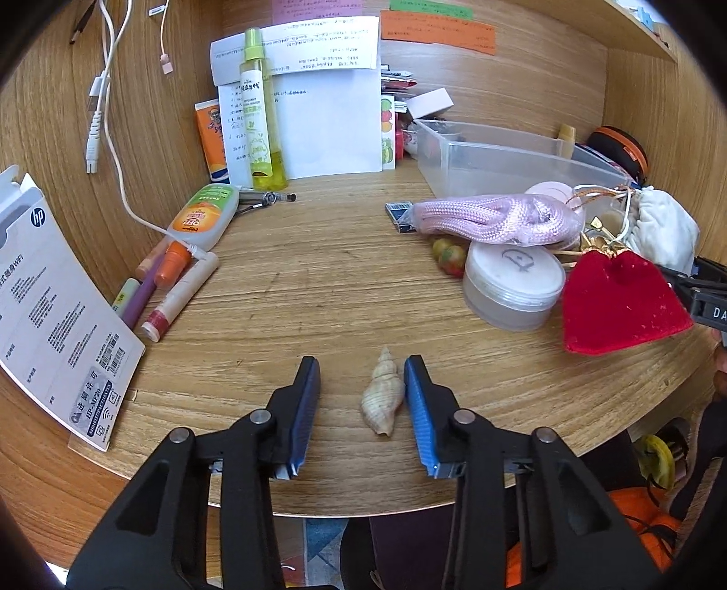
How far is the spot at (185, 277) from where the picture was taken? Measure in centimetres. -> It's roughly 17.0 cm from the lens.
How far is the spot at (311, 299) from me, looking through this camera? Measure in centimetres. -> About 17.2 cm.
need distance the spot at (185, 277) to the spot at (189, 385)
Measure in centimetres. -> 8.4 cm or so.
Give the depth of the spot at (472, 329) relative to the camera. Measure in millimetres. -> 148 mm.
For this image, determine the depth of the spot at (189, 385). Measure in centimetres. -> 12.3 cm or so.
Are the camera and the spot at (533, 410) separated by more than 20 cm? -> no
